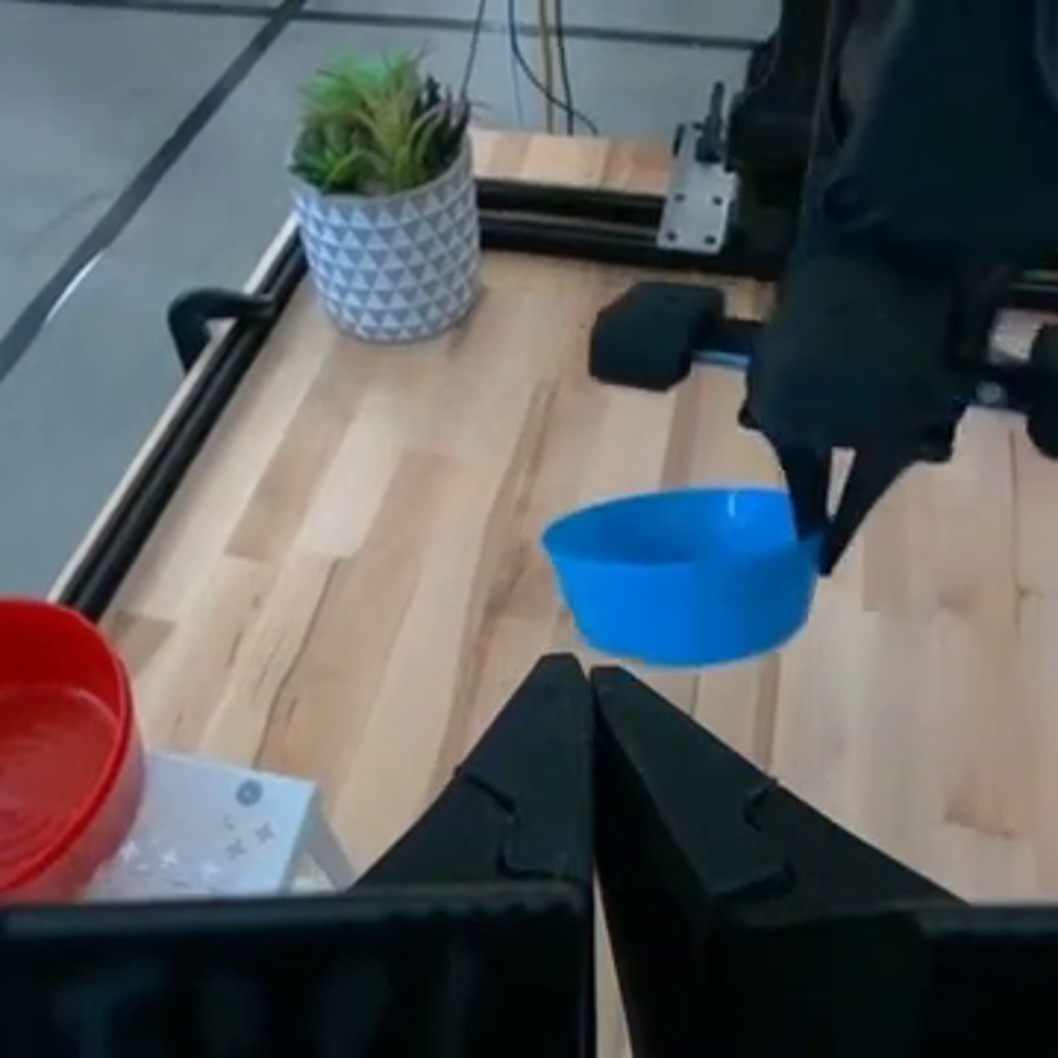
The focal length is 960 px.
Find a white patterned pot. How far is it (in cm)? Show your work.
Pixel: (389, 245)
Opposite edges: (312, 273), (478, 232)
Span in pixels = √((478 - 312)² + (273 - 232)²) = 171 px
Actual span ≈ 12.4 cm
Depth = focal length · actual span / span in pixels = 960 · 12.4 / 171 = 69.6 cm
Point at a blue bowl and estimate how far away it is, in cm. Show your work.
Pixel: (695, 571)
Opposite edges: (561, 592), (816, 564)
Span in pixels = √((816 - 561)² + (592 - 564)²) = 257 px
Actual span ≈ 9.9 cm
Depth = focal length · actual span / span in pixels = 960 · 9.9 / 257 = 37.0 cm
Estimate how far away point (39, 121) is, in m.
2.674
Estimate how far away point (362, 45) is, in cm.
284.2
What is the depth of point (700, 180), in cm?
79.7
